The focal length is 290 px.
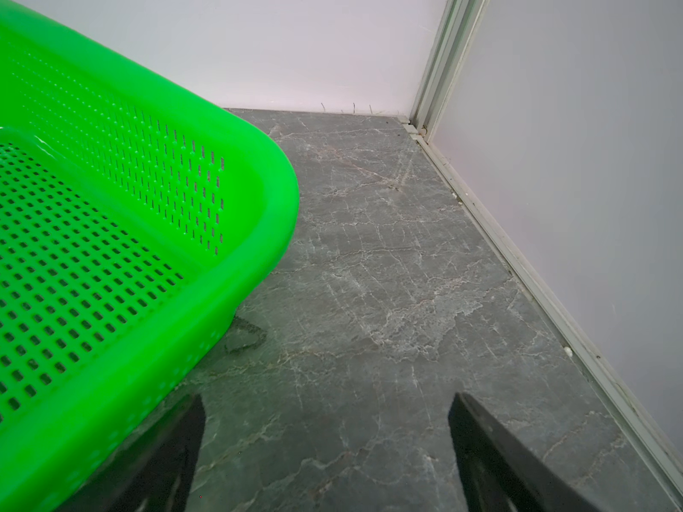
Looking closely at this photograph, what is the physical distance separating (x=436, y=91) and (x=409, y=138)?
109 millimetres

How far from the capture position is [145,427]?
138mm

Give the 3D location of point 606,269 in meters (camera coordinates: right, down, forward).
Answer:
(0.218, 0.010, 0.251)

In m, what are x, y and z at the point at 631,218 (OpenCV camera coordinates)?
(0.224, -0.028, 0.235)

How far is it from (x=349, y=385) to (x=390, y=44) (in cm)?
41.8

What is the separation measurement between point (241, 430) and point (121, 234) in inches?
6.10

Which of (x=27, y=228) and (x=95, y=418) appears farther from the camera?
(x=27, y=228)

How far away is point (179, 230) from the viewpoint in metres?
0.20

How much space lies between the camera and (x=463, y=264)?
0.824 feet

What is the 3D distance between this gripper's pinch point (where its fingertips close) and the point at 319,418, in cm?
7.2

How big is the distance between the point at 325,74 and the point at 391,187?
0.687ft

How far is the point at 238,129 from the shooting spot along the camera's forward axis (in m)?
0.14

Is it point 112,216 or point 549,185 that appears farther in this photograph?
point 549,185

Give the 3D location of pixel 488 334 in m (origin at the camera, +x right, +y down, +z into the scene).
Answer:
(0.103, 0.052, 0.212)

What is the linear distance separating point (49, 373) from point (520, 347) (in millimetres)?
280

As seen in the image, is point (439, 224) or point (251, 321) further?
point (439, 224)

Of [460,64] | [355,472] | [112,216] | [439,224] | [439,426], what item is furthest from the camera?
[460,64]

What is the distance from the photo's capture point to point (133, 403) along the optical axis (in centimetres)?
7.5

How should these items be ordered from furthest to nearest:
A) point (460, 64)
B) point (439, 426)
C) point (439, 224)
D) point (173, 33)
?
point (460, 64) > point (173, 33) > point (439, 224) > point (439, 426)

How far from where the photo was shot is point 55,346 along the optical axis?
0.482ft

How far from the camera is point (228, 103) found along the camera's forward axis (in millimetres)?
382

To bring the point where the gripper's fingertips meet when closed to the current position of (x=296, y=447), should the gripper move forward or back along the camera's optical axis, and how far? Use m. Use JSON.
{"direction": "forward", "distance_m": 0.052}

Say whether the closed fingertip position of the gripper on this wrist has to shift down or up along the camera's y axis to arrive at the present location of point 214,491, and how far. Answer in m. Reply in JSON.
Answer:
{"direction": "down", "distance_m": 0.053}

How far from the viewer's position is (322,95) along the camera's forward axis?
417mm

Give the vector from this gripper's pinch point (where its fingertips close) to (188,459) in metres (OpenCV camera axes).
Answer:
(-0.046, 0.018, 0.002)

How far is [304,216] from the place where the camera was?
254mm

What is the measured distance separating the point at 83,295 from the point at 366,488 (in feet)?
0.62
